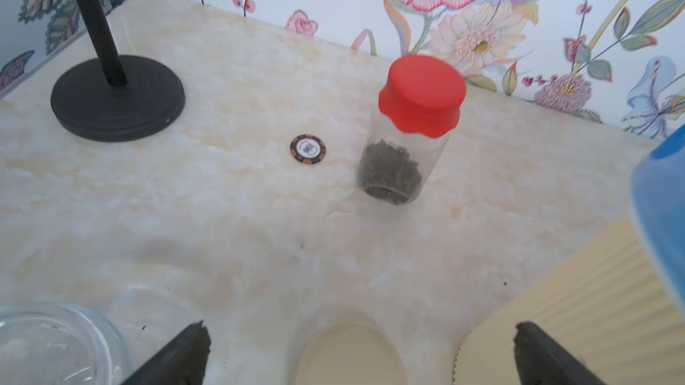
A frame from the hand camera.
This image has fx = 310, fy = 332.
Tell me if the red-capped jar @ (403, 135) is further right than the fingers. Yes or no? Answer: Yes
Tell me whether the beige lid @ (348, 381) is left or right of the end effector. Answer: left
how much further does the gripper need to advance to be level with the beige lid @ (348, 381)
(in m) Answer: 0.076
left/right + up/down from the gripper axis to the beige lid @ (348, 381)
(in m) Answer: left 0.011 / down 0.150
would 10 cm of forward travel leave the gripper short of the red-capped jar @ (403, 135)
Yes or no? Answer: Yes
